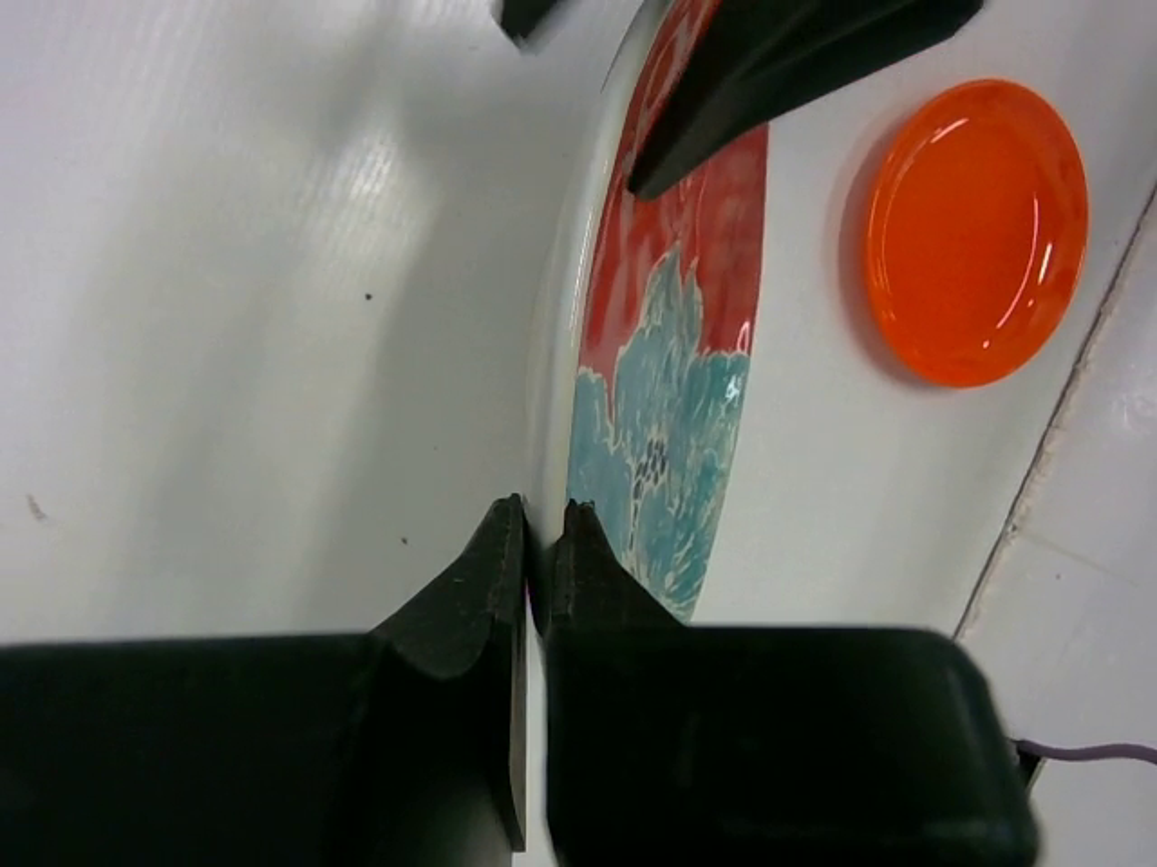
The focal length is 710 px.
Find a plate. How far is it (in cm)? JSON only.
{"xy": [978, 217], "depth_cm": 36.8}
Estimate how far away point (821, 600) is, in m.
0.39
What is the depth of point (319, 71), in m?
0.25
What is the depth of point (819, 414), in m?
0.36
